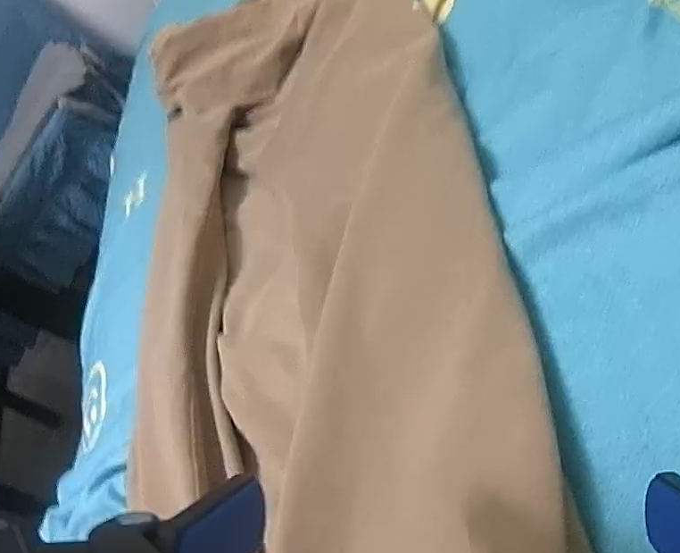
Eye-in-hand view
Along the optical axis, what's the offset from the spot at [519, 404] to the spot at [32, 25]?
Answer: 104.4 cm
which is deeper the spot at [131, 361] or the spot at [518, 327]
Answer: the spot at [131, 361]
Is it the spot at [96, 498] or the spot at [462, 304] that's closer to the camera?
Answer: the spot at [462, 304]
